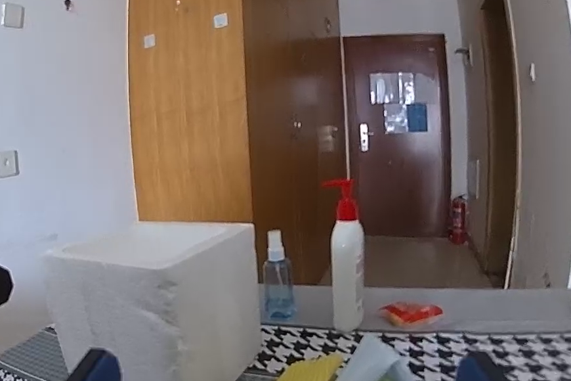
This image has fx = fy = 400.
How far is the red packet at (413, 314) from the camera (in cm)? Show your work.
Actual size ≈ 8.5 cm
Edge pixels: (380, 314), (442, 314)
Apparent size = 442 − 380 = 62 px
Depth = focal length × actual size / apparent size = 400 × 8.5 / 62 = 54.8 cm
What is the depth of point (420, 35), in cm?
340.9
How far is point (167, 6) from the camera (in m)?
1.50
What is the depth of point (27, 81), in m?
1.11
